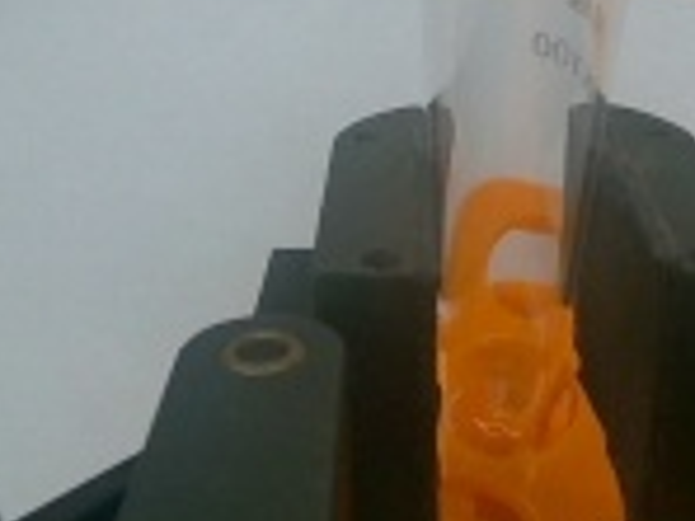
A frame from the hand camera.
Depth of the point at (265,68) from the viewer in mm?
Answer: Roughly 248 mm
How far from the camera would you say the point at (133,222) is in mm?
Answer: Roughly 220 mm
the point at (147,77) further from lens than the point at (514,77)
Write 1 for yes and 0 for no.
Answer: 1
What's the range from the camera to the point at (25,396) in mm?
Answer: Roughly 195 mm
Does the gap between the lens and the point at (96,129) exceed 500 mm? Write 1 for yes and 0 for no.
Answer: 0
